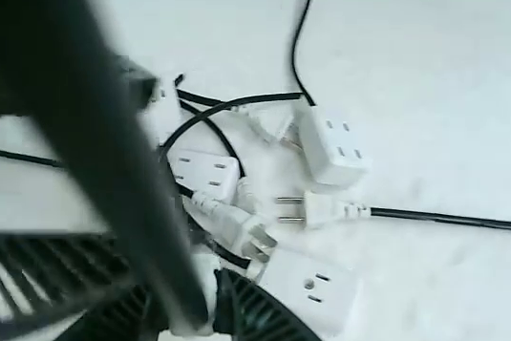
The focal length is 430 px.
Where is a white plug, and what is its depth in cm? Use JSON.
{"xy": [318, 289], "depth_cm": 21.0}
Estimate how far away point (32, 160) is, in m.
0.261
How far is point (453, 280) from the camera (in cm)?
23.1
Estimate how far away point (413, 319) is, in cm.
22.2
